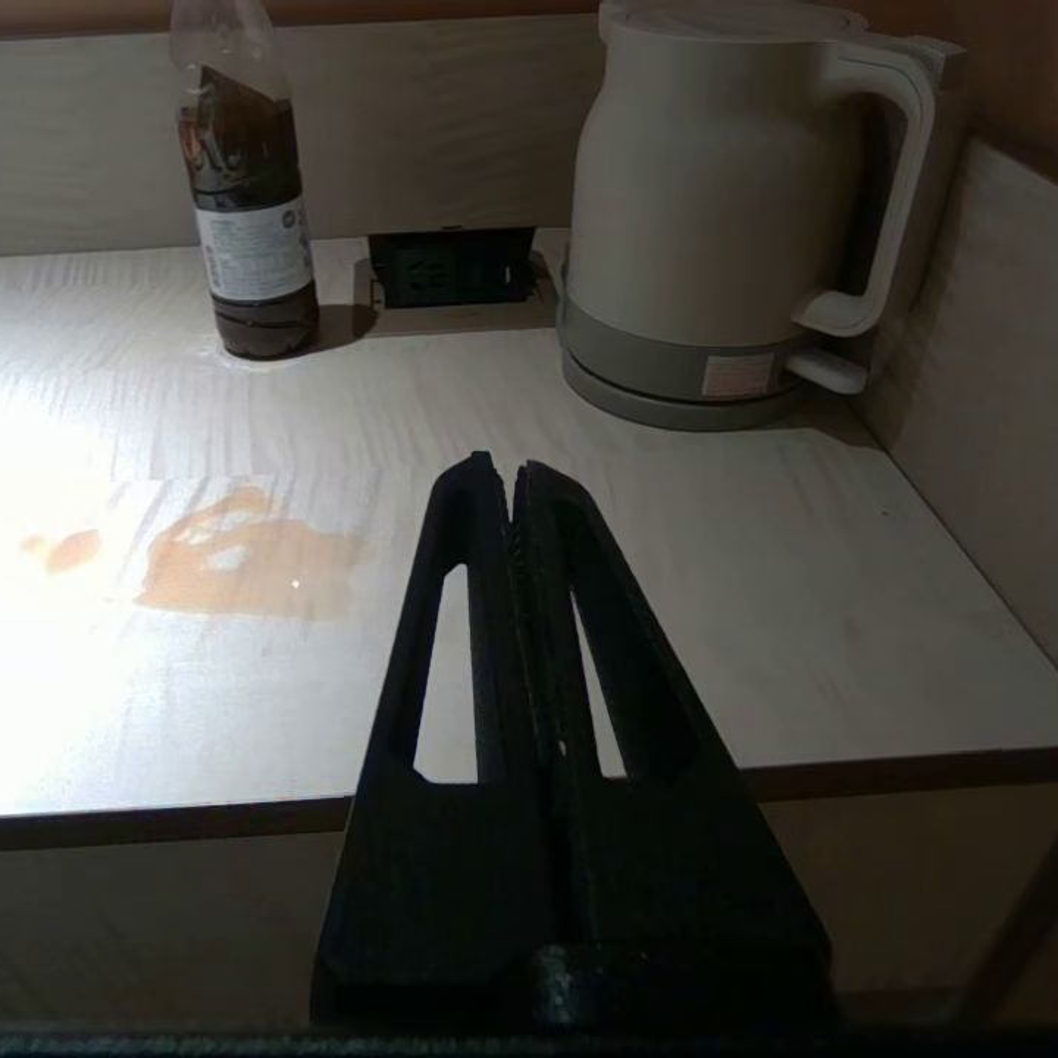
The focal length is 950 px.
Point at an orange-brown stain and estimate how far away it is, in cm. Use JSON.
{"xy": [244, 560], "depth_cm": 43.5}
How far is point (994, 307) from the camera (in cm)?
39.2
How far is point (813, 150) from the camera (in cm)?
42.9
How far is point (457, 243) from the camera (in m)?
0.65
